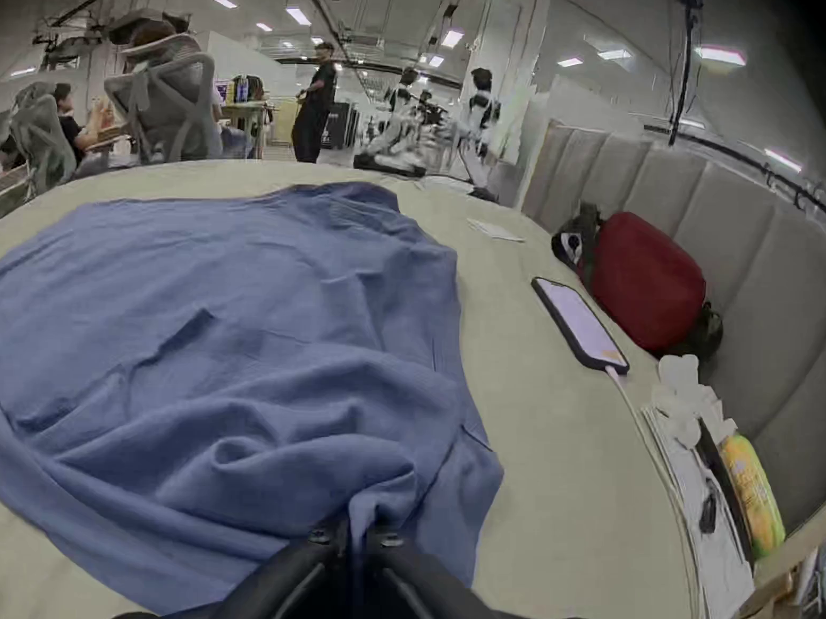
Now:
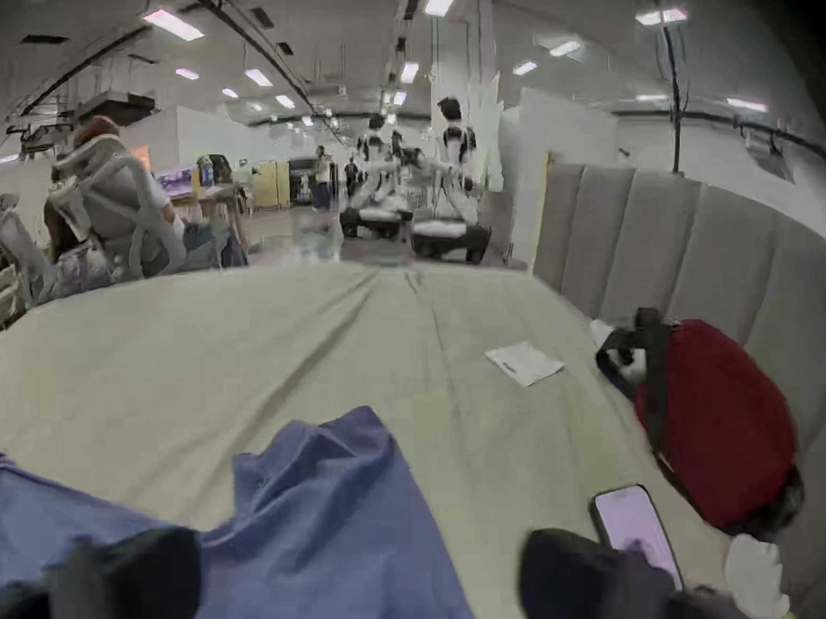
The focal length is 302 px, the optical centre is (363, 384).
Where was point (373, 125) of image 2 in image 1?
[404, 79]
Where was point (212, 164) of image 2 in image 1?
[248, 83]
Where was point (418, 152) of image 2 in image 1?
[442, 111]
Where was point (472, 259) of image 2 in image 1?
hidden
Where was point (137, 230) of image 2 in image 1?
[186, 121]
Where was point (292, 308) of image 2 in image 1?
[324, 178]
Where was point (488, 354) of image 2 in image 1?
[468, 219]
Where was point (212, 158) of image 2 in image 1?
[248, 78]
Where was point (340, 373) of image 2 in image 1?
hidden
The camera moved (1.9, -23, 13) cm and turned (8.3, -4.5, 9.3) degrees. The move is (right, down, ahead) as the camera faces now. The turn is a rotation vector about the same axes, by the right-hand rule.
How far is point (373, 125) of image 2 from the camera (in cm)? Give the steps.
In image 1: (404, 79)
Lens distortion: too large to triangulate
Depth by eye ~ 255.4 cm
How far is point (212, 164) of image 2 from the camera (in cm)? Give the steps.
In image 1: (248, 83)
Lens distortion: too large to triangulate
Depth by eye ~ 135.3 cm
